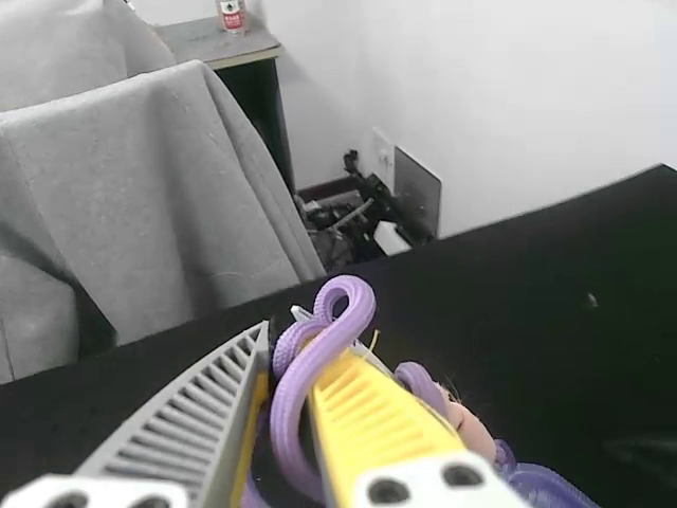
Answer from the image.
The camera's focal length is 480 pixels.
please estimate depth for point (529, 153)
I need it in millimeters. 1085 mm
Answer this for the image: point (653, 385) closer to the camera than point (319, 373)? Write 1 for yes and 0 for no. 0
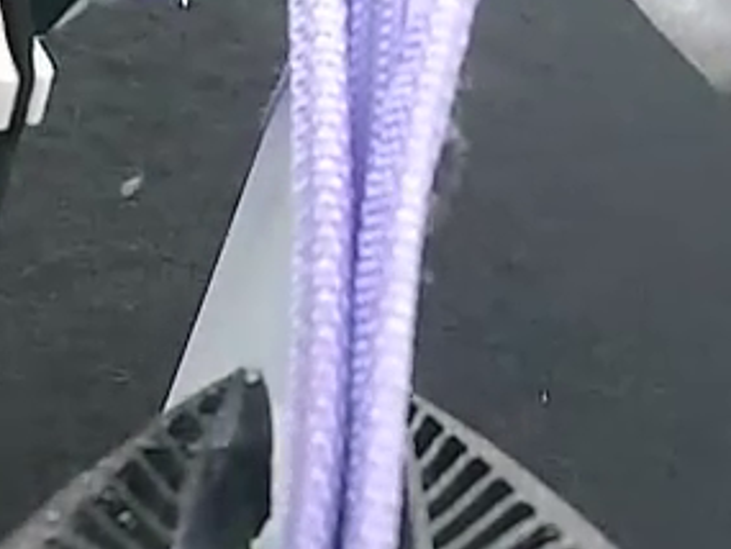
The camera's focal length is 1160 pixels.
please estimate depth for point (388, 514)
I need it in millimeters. 109 mm
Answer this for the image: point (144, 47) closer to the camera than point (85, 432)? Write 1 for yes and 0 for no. 0
